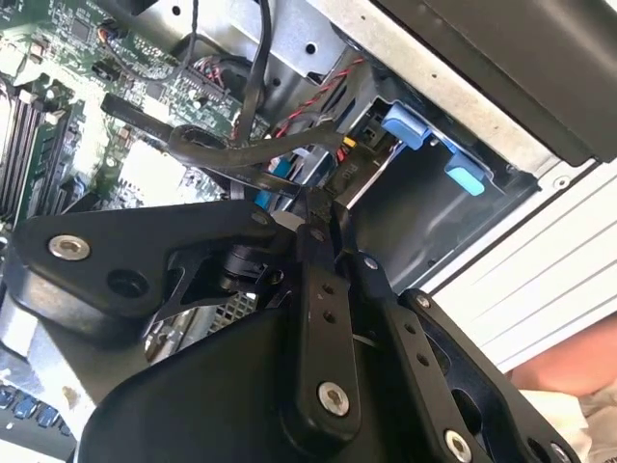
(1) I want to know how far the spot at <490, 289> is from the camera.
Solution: Maybe 15.2 inches.
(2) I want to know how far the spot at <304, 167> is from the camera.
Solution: Maybe 7.6 inches.
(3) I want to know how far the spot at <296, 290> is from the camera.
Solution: Maybe 3.5 inches.
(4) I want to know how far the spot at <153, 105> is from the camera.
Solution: Maybe 11.3 inches.
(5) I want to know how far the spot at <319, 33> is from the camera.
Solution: Maybe 7.0 inches.
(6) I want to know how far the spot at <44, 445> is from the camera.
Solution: Maybe 12.5 inches.
